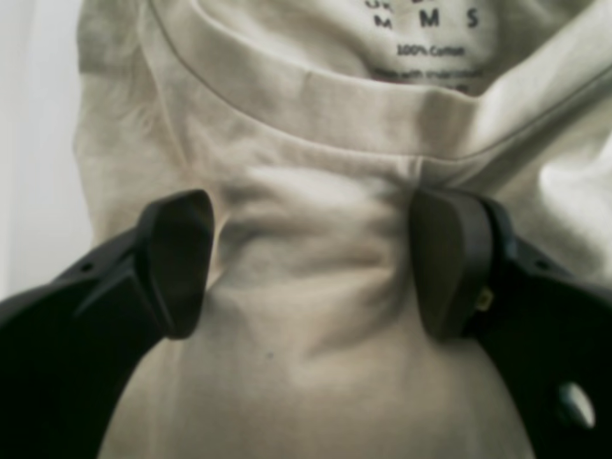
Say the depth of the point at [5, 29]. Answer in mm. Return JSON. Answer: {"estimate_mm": 222}
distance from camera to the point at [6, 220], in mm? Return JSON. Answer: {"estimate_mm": 197}
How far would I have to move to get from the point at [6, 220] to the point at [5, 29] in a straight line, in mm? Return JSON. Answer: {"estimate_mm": 125}
